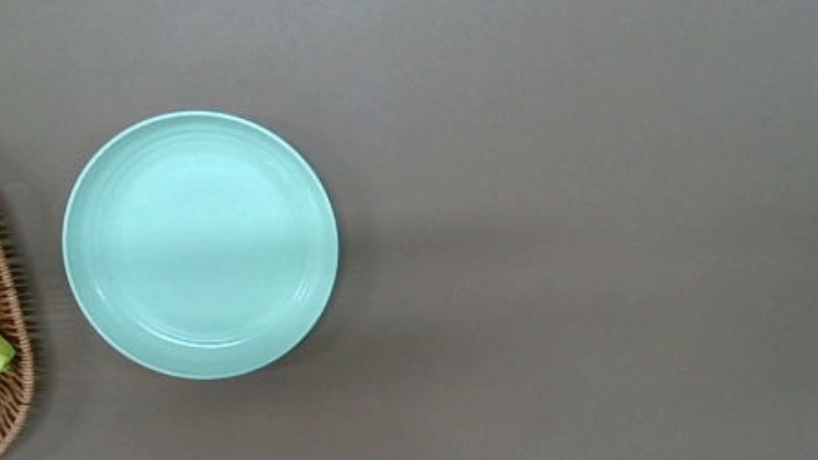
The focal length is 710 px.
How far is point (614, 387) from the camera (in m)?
0.56
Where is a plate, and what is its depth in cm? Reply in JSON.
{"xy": [203, 245], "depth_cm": 52.9}
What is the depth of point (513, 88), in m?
0.51
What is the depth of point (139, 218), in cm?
52.4
